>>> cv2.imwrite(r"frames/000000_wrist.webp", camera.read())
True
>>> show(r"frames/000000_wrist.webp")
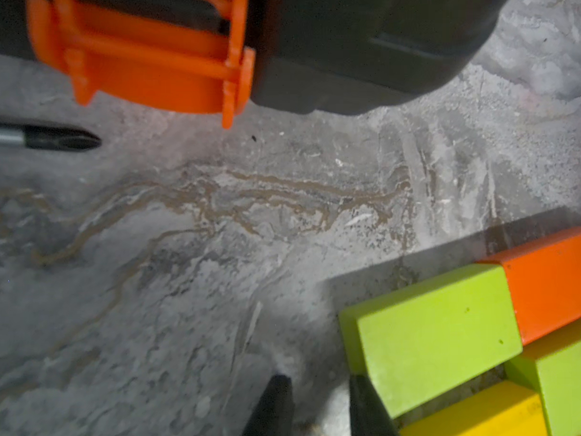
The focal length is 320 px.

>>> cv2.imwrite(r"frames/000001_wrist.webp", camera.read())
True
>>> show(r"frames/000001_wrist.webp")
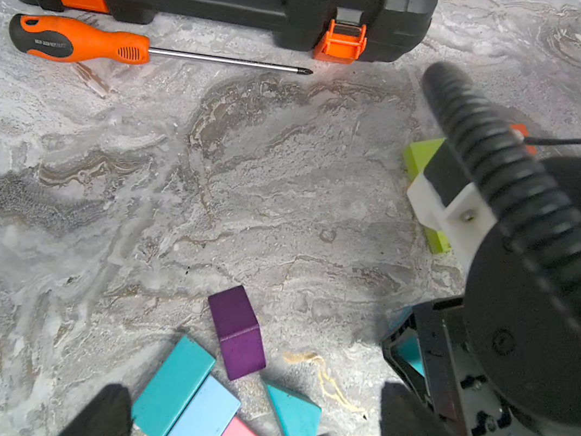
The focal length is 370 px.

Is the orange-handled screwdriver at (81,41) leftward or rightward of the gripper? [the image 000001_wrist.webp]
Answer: left
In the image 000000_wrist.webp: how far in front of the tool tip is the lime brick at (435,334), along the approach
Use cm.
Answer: 1.0 centimetres
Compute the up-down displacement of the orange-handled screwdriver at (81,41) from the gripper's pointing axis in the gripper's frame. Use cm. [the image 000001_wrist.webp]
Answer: up: 6.0 centimetres
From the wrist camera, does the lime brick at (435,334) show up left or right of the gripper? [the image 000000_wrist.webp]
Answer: right
